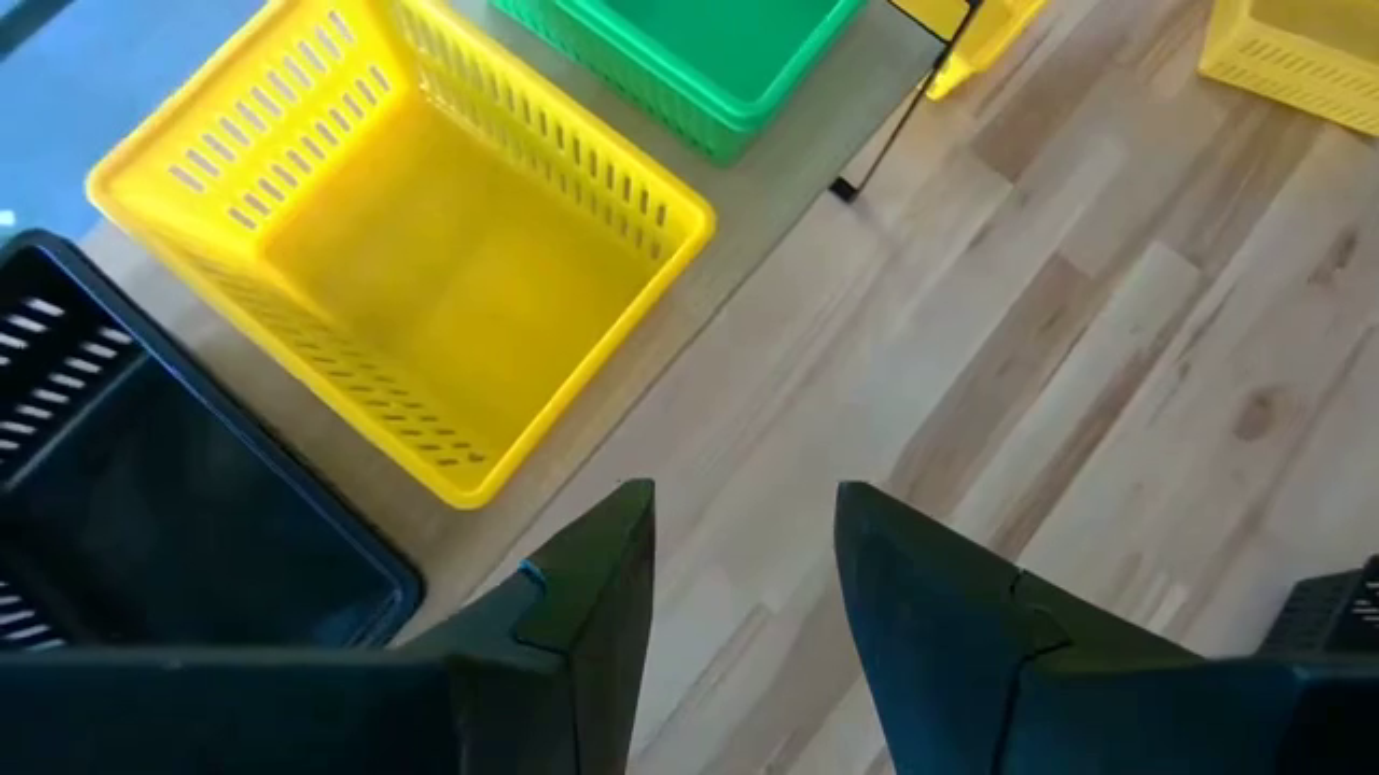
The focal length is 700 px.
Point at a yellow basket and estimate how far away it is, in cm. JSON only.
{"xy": [423, 227], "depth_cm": 26.5}
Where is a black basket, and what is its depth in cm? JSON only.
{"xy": [179, 539], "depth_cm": 23.6}
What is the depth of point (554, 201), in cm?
26.7
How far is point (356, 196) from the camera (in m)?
0.266
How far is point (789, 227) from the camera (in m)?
0.268
